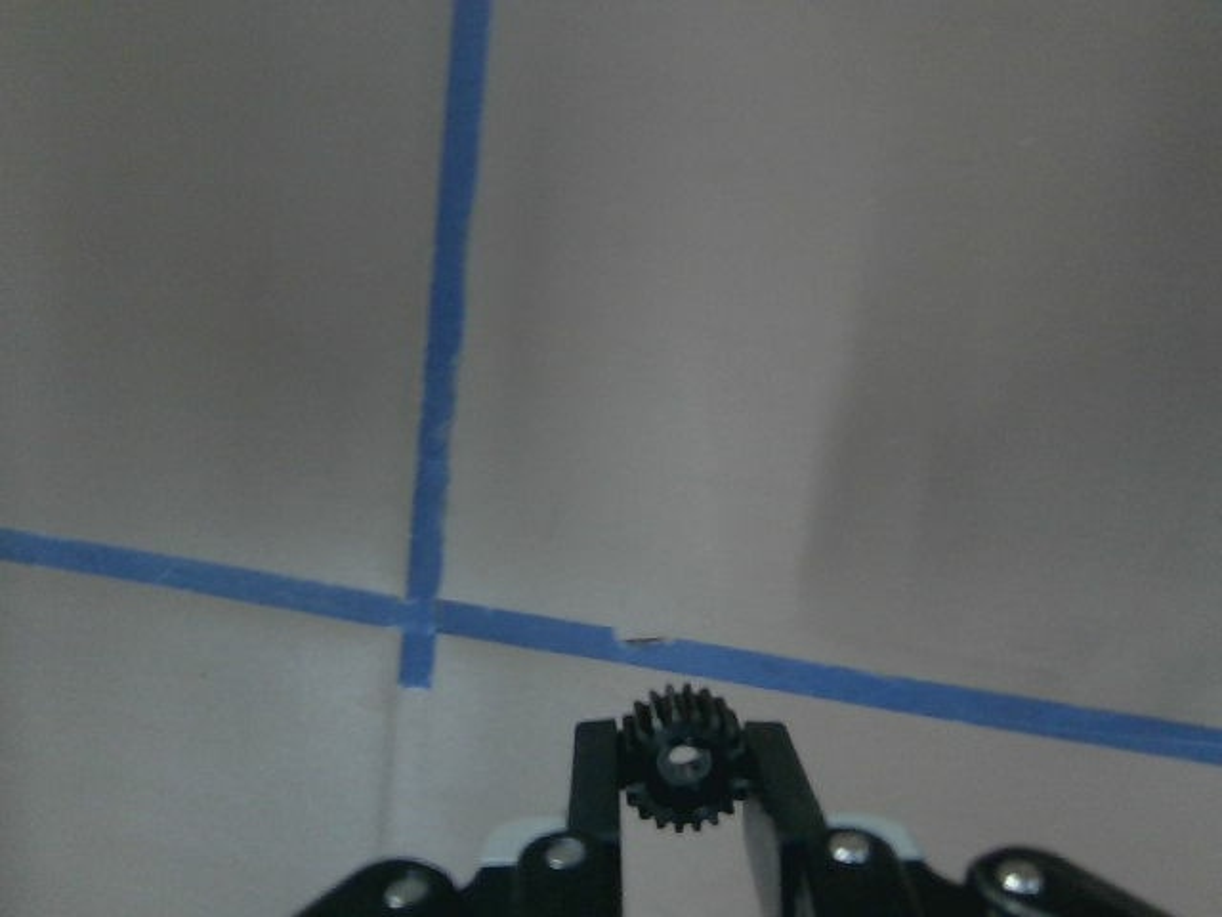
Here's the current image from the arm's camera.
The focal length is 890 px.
I'm about to grab the small black toothed bearing gear at 680,740. How wide is it, in centimeters? Answer: roughly 2.0 centimetres
